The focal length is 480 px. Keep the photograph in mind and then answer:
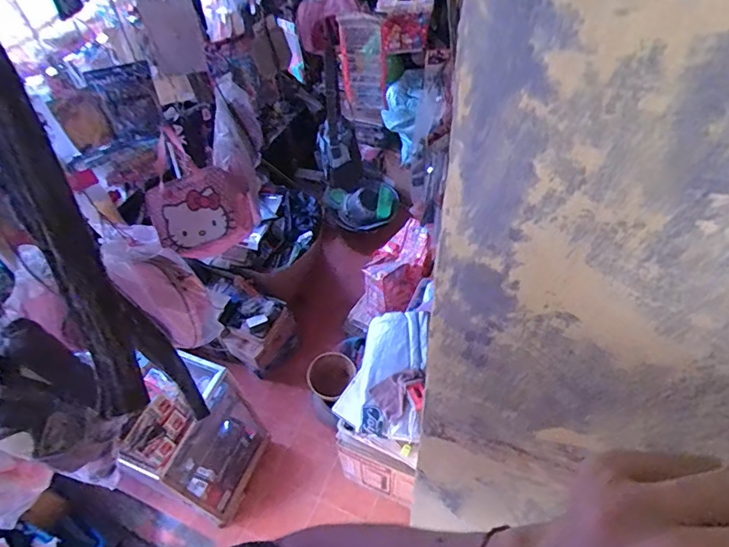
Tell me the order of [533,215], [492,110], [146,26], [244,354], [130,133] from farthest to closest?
[244,354]
[130,133]
[146,26]
[533,215]
[492,110]

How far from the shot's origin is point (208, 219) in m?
1.339

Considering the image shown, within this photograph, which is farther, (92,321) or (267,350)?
(267,350)

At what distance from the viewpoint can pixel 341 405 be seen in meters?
2.141

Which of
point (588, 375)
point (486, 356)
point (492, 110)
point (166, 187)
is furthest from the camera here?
point (166, 187)

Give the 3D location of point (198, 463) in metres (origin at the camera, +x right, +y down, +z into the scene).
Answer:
(-0.719, 0.822, 2.082)

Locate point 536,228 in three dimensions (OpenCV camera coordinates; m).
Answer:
(0.054, -0.014, 0.151)

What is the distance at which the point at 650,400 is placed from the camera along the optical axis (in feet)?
0.638

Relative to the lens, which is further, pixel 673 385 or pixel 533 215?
pixel 673 385

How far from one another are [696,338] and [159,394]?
5.902ft

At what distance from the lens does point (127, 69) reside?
175.5cm

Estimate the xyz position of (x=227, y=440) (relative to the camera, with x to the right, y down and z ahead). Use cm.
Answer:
(-63.1, 76.9, 220.8)

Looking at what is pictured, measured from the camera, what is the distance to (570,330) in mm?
181

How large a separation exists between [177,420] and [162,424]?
0.290 feet

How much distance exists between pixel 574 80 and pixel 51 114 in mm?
2160

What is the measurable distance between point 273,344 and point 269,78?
1.466m

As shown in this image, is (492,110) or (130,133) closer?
(492,110)

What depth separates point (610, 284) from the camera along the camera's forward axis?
0.156 meters

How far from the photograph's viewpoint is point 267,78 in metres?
2.027

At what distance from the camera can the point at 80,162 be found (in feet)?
6.373

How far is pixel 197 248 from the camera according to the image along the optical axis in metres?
1.386

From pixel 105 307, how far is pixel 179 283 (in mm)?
164

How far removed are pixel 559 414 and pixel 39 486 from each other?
1179mm
